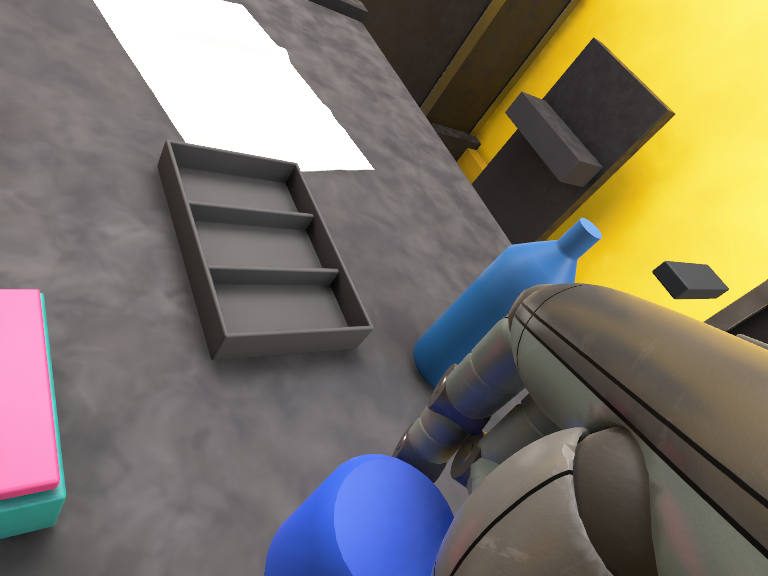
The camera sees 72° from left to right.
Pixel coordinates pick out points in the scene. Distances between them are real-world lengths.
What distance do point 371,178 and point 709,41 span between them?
184.3 cm

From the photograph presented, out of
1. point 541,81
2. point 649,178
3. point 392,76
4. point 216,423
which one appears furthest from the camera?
point 541,81

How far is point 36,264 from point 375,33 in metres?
1.817

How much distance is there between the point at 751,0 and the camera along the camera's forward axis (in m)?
1.815

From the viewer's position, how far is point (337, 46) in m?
0.946

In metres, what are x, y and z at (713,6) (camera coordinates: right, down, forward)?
(1.179, -1.007, 1.904)

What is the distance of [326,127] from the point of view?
2.402 ft

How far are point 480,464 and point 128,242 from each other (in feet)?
1.219

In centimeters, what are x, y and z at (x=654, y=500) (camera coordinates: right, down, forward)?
(3.7, 2.9, 7.2)

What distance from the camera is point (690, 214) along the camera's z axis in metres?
1.958

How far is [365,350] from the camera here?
0.501 m

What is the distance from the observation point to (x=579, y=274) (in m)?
2.294

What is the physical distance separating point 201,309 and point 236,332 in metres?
0.047

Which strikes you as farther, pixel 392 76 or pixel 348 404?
pixel 392 76

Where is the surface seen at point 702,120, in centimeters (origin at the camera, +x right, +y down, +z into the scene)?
(115.4, -60.7, 192.9)

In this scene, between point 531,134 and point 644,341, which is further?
point 531,134

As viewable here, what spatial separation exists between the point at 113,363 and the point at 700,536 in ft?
1.235

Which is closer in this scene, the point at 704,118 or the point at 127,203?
the point at 127,203

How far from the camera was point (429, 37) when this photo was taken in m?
2.048

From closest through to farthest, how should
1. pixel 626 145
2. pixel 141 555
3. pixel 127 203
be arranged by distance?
pixel 141 555
pixel 127 203
pixel 626 145

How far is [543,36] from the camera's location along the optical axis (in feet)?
7.790

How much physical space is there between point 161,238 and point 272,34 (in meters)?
0.519

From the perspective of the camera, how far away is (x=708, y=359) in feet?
0.264
